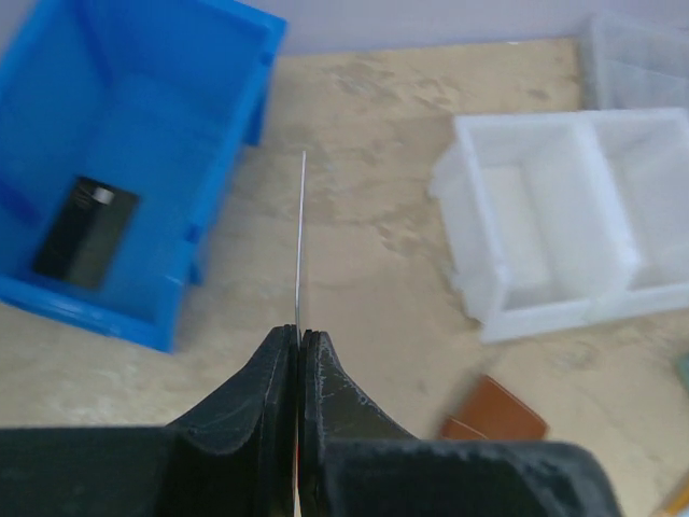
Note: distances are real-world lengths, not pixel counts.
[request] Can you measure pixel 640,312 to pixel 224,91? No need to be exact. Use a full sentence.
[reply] The direct distance between pixel 640,312 and pixel 224,91 works out to 42 cm.
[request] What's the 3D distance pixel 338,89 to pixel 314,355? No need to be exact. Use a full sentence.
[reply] The vector from pixel 338,89 to pixel 314,355 has a length of 39 cm.
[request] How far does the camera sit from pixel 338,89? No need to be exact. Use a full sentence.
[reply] Pixel 338,89 lies at roughly 45 cm from the camera.
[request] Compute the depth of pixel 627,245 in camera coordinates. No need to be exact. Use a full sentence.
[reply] Relative to the camera, pixel 627,245 sits at a depth of 38 cm.
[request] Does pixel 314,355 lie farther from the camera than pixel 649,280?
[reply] no
